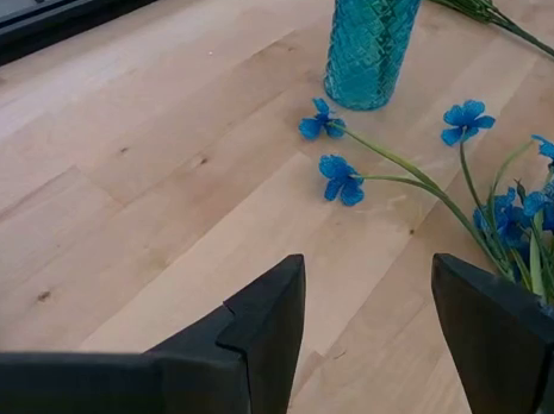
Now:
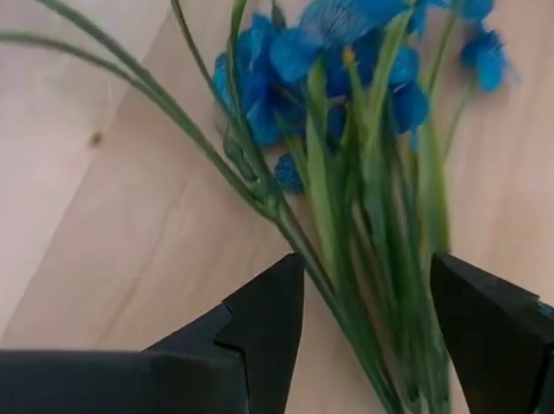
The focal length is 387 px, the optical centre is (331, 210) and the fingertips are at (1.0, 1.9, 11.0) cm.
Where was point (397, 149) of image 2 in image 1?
out of view
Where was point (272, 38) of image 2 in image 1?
[519, 197]
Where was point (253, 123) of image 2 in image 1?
[499, 236]
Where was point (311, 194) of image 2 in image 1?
[531, 280]
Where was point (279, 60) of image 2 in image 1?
[525, 205]
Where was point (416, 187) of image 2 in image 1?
out of view
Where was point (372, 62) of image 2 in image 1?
out of view
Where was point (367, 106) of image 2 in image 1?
out of view
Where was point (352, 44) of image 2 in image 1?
out of view
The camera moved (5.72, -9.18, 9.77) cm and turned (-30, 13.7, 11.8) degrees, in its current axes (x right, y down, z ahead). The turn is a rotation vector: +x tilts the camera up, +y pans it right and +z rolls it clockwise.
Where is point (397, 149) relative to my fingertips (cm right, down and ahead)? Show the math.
Match in image 1: out of view, so can't triangulate
Depth ≈ 11.9 cm
Right of the camera = (x - centre x) * depth / focal length = (397 - 331) * 11.9 / 387 = 2.0 cm
Down from the camera = (y - centre y) * depth / focal length = (149 - 210) * 11.9 / 387 = -1.9 cm
Offset = (right, down, depth) - fingertips = (2.0, -1.9, 11.9) - (1.0, 1.9, 11.0) = (1.0, -3.8, 0.9) cm
If I closed now, would that point be between the fingertips? no
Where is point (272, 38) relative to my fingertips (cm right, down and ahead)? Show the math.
Match in image 1: (519, 197)
Lens distortion: small
Without the rotation = (519, 197) rotated by (30, -13.7, -11.8) degrees = (408, -55)
Disparity in x = 408 - 272 = 136 px
Pixels from centre = 408 - 331 = 77 px
Depth = (focal length * move right - pixels from centre * move ahead) / disparity = (387 * 5.72 - 77 * 9.77) / 136 = (2213.64 - 752.29) / 136 = 1461.35 / 136 = 10.7 cm
Right of the camera = (x - centre x) * depth / focal length = (272 - 331) * 10.7 / 387 = -1.6 cm
Down from the camera = (y - centre y) * depth / focal length = (38 - 210) * 10.7 / 387 = -4.8 cm
Offset = (right, down, depth) - fingertips = (-1.6, -4.8, 10.7) - (1.0, 1.9, 11.0) = (-2.6, -6.7, -0.3) cm
If I closed now, would that point be between the fingertips? no
